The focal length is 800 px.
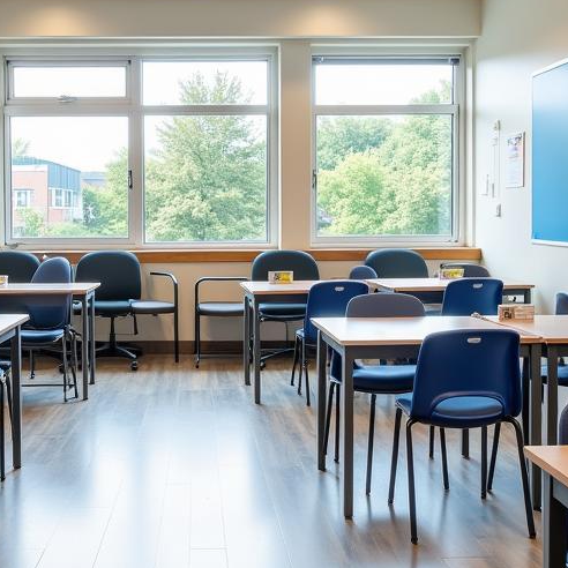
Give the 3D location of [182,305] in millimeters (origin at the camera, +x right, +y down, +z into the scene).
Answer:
(-956, 198, 7497)

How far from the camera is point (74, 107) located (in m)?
7.51

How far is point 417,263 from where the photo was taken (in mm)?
7238

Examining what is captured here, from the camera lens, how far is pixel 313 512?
11.5ft

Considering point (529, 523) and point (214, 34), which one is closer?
point (529, 523)

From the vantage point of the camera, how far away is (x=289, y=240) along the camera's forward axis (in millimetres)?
7626

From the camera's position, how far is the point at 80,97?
751 cm

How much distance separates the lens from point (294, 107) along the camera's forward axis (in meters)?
7.52

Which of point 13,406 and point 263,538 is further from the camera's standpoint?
point 13,406

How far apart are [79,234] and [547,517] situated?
6384 millimetres

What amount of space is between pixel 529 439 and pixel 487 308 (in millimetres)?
1521

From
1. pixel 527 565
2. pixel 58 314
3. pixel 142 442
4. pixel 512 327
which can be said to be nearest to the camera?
pixel 527 565

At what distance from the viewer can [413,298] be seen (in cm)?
435

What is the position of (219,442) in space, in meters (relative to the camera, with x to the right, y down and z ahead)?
(-0.37, 0.90, 4.57)

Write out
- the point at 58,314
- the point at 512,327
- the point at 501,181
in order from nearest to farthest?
1. the point at 512,327
2. the point at 58,314
3. the point at 501,181

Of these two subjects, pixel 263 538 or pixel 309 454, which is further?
pixel 309 454

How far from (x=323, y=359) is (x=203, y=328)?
12.0ft

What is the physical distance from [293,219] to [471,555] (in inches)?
190

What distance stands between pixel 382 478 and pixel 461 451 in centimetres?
68

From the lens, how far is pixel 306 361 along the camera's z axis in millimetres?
6397

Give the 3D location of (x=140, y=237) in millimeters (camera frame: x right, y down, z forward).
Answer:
(-1390, -452, 7636)

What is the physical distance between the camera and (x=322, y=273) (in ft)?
25.0

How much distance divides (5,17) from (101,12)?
34.3 inches
